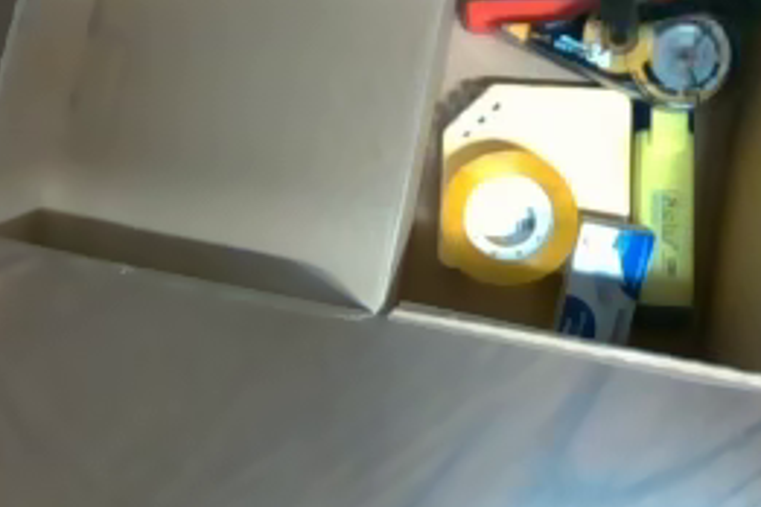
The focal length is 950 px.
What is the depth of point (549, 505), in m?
0.400
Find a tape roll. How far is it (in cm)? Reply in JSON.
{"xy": [511, 214], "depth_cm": 39.5}
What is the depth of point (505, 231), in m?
0.394
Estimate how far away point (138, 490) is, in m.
0.413
